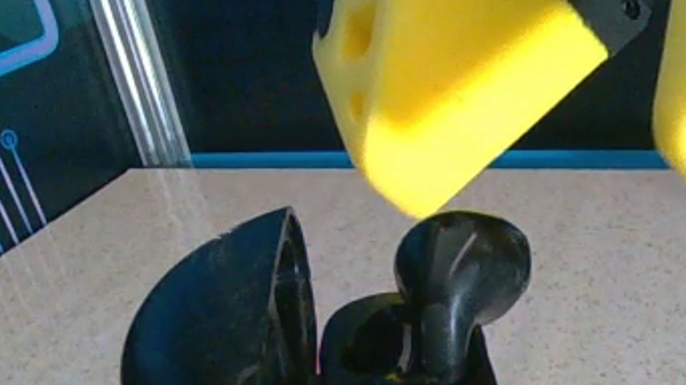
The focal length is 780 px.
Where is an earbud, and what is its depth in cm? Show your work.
Position in the image: (462, 265)
Edge pixels: (400, 249), (494, 318)
Apparent size = √((494 - 400)² + (318 - 249)²) = 117 px
True size ≈ 1.3 cm
Depth = focal length · true size / apparent size = 780 · 1.3 / 117 = 8.7 cm
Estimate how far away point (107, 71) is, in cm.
80.7
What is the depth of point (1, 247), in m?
0.69
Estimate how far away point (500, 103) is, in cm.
13.8
